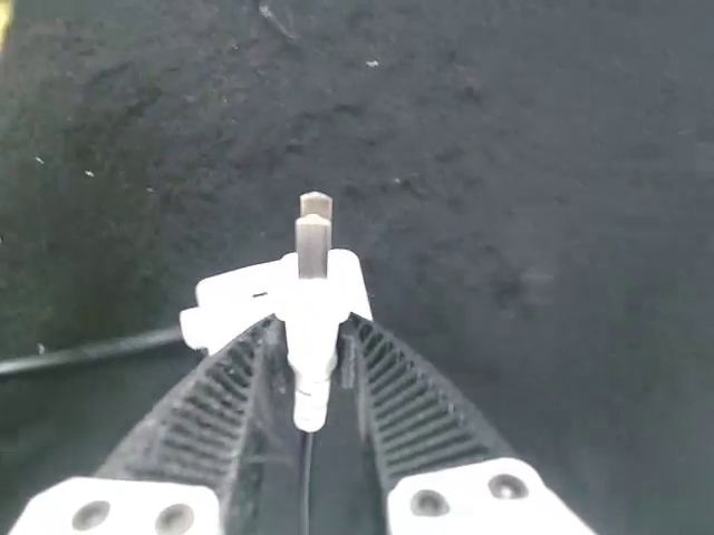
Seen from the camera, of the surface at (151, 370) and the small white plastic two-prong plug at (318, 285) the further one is the surface at (151, 370).
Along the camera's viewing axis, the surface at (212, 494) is 7.3 centimeters out.
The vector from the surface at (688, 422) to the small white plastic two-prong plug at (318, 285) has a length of 15.5 centimeters.
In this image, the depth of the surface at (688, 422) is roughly 18.5 centimeters.
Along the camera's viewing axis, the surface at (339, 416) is 17.1 centimeters out.
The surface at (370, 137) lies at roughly 18.3 centimeters from the camera.
